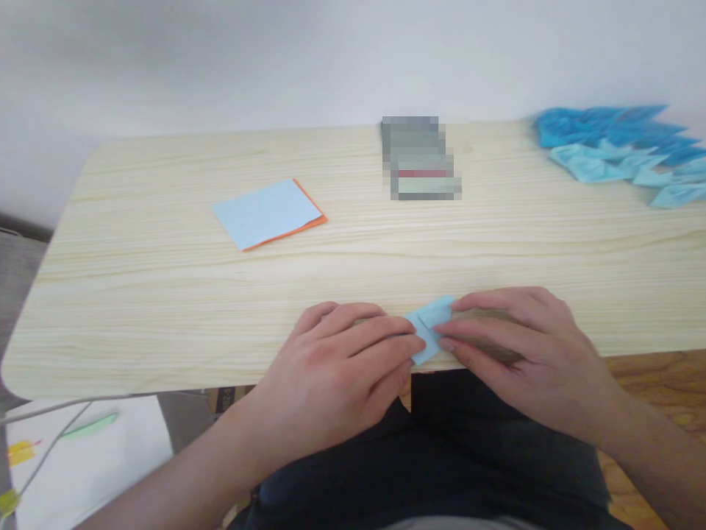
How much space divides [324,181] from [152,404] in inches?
24.12

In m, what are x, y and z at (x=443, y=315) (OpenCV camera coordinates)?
(0.086, 0.063, 0.218)

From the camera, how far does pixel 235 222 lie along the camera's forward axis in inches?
10.08

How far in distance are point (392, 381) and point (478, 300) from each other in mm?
109

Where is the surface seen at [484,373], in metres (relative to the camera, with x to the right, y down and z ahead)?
(0.102, 0.111, 0.175)

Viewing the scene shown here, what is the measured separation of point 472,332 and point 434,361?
57mm

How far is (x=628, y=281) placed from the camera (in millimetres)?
237

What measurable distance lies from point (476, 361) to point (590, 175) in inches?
12.73

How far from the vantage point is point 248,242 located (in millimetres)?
248

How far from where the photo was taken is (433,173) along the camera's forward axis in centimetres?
27.7

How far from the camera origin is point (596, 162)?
10.54 inches

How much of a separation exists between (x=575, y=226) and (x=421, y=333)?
240mm

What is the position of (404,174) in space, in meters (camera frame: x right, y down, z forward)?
(0.063, -0.147, 0.283)

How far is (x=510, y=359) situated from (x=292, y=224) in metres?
0.258

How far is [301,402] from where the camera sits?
0.466 feet

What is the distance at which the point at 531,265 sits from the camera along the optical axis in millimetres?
241

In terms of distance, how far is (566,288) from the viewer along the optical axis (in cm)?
23.3

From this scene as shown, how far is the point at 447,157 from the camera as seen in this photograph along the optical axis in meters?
0.277
